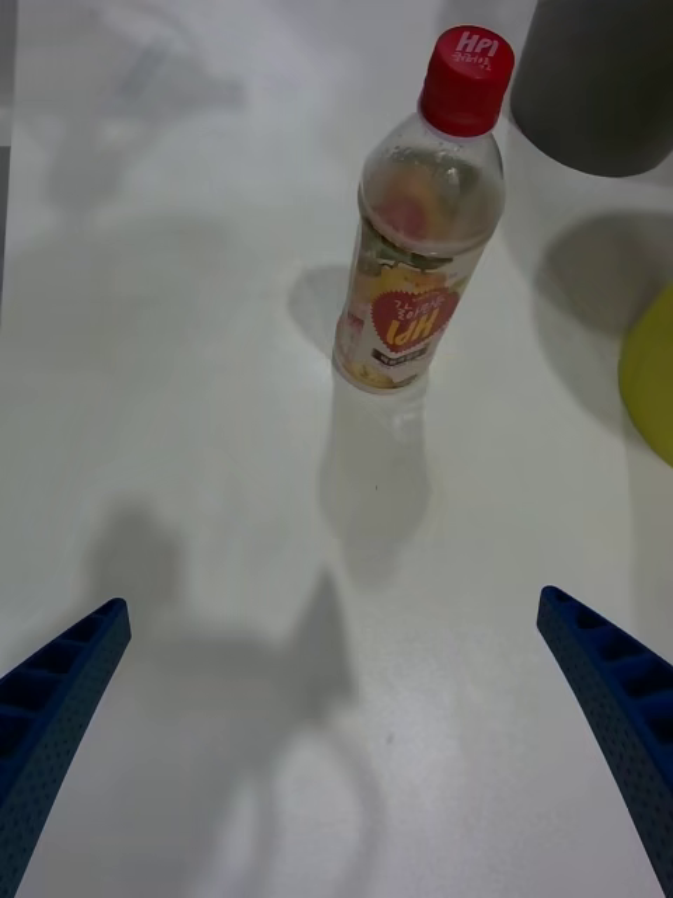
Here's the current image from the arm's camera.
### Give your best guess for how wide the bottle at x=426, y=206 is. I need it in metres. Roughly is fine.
0.06

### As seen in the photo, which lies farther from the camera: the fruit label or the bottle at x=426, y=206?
fruit label

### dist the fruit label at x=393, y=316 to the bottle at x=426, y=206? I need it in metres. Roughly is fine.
0.07

